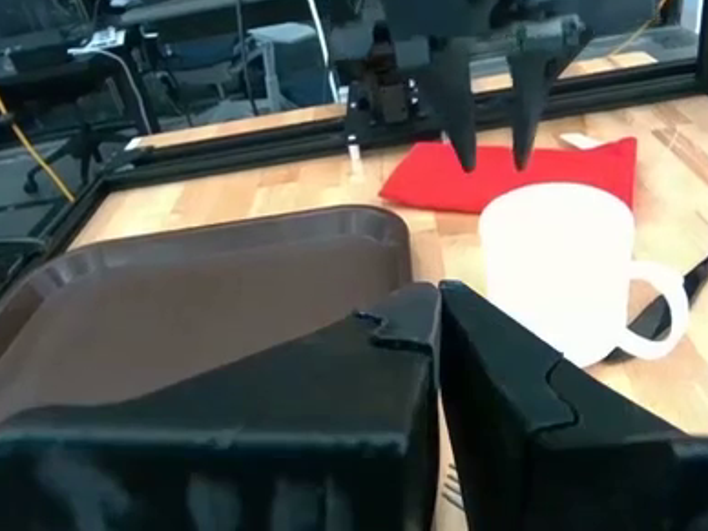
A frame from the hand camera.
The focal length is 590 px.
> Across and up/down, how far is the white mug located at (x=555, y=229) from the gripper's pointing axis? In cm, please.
10.1 centimetres right, 7.4 centimetres down
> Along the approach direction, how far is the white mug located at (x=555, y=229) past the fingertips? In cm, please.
approx. 22.5 centimetres
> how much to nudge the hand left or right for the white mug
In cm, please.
10.1 centimetres right
